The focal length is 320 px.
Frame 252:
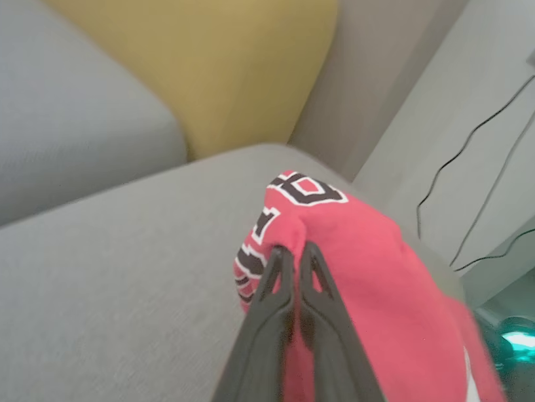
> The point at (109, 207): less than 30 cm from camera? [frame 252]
no
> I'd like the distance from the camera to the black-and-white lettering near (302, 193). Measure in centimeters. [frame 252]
~13.2 cm
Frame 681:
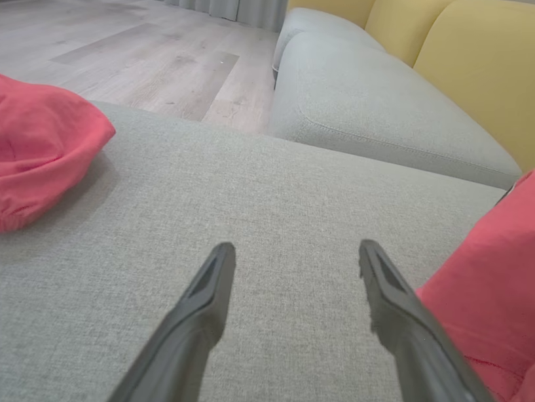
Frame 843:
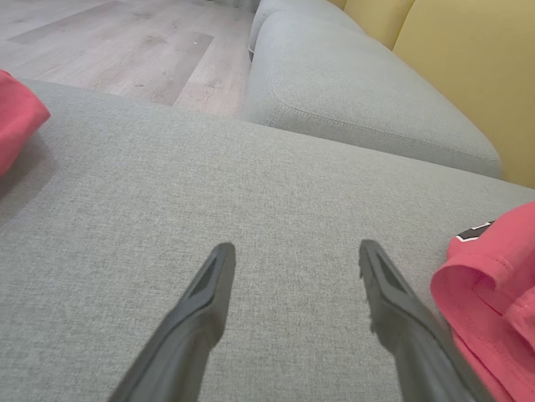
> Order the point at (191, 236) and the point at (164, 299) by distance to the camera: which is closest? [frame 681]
the point at (164, 299)
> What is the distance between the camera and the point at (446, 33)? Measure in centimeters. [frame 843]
~109.3 cm
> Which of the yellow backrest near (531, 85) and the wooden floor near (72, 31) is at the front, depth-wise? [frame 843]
the yellow backrest
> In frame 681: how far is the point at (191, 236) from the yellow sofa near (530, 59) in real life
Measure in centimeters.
~102.2 cm
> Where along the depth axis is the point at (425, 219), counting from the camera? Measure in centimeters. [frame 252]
~95.0 cm
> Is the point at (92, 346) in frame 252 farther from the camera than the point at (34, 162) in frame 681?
yes
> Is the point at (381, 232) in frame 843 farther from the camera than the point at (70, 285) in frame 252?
no
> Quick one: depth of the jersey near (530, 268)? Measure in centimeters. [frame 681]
~14.6 cm
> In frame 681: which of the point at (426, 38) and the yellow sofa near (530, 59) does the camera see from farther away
the point at (426, 38)
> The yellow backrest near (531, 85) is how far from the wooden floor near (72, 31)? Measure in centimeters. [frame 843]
~189.8 cm
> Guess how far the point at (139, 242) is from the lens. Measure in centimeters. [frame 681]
~22.8 cm
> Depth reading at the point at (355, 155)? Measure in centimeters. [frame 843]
~39.2 cm
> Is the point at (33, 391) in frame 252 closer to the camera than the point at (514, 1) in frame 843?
yes
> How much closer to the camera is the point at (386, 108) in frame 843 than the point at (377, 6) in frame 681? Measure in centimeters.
169.3 cm
